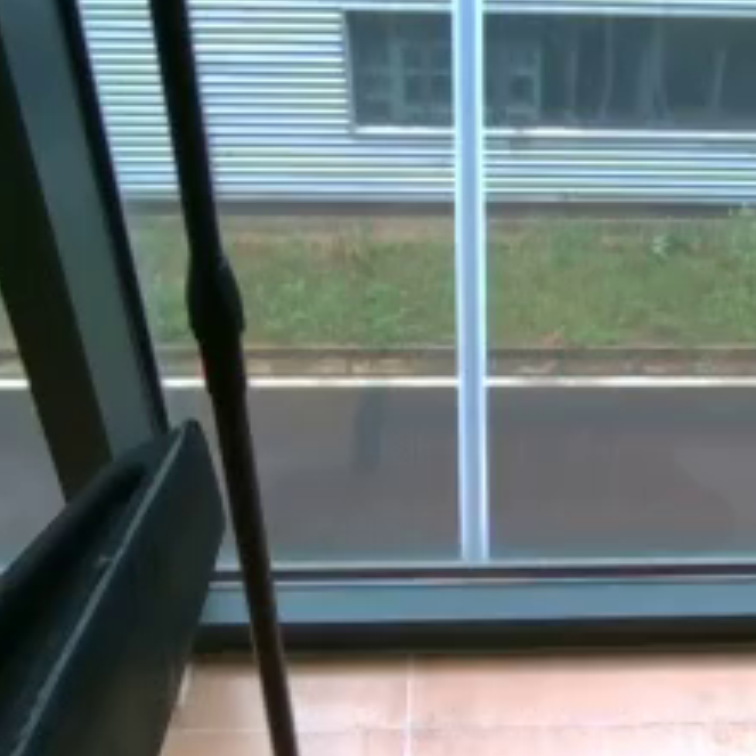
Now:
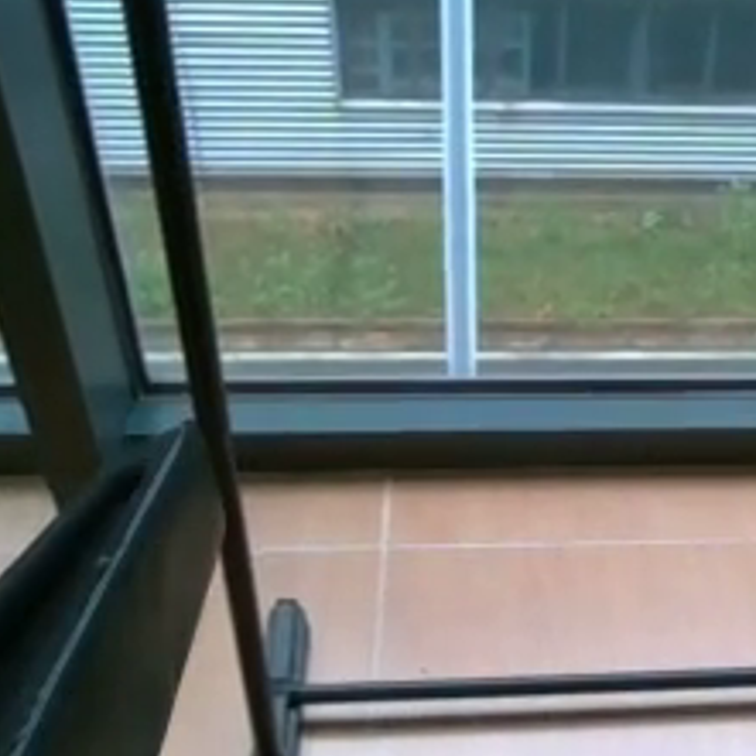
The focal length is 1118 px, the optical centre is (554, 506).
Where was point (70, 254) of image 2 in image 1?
[93, 293]
